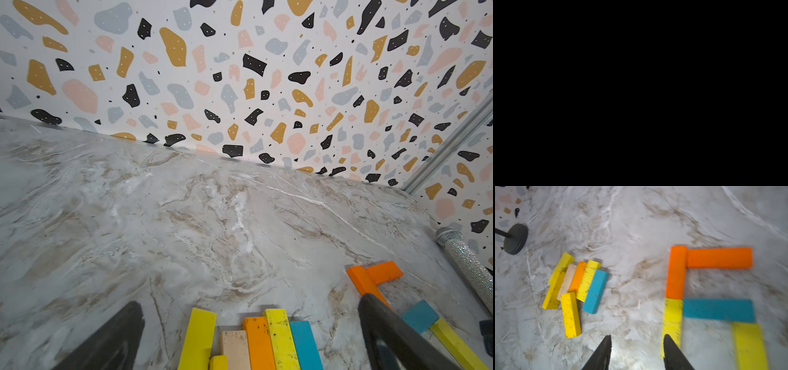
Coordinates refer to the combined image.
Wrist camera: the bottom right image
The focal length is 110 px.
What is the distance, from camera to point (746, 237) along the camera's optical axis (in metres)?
0.187

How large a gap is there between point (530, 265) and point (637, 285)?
0.382m

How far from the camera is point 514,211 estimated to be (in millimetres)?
474

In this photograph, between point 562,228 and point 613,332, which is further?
point 562,228

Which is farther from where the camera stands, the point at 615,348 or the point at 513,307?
the point at 513,307

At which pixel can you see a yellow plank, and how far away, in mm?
(672, 320), 180 mm

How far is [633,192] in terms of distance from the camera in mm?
279

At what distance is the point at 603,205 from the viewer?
0.986 ft

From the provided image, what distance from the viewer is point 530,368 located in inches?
10.33

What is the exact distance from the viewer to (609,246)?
0.266m

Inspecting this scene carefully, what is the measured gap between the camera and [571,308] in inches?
9.05

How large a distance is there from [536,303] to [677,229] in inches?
16.50

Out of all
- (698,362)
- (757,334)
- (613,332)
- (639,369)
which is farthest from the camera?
(613,332)

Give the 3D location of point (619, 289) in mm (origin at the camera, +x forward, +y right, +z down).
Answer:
(234, -47, 23)

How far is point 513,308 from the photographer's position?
329mm

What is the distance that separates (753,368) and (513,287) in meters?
0.616

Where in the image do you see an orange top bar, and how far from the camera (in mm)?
(719,257), 179 mm

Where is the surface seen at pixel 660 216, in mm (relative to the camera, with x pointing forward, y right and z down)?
(242, 42, -125)

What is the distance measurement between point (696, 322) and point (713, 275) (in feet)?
0.259
